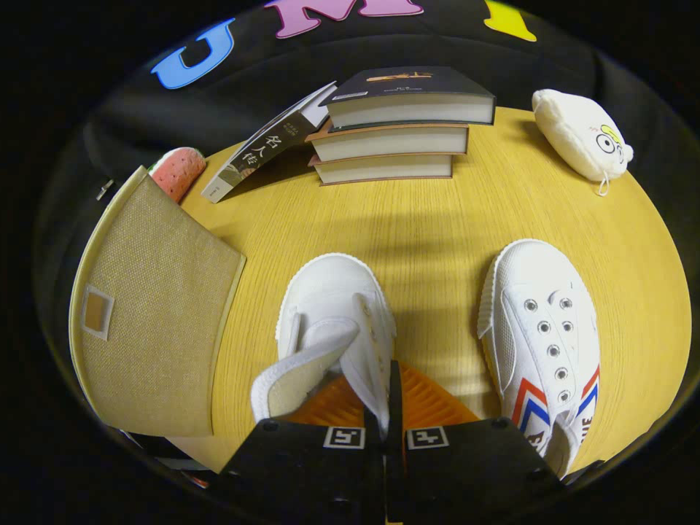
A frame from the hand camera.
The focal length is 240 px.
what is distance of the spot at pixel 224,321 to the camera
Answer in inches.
9.1 in
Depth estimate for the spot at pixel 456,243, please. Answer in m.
0.202 m
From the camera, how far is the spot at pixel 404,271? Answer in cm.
20.5 cm
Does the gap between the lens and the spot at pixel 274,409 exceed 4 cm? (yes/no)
yes
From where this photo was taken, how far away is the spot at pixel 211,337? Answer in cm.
21.1 cm
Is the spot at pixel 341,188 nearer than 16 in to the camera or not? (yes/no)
yes
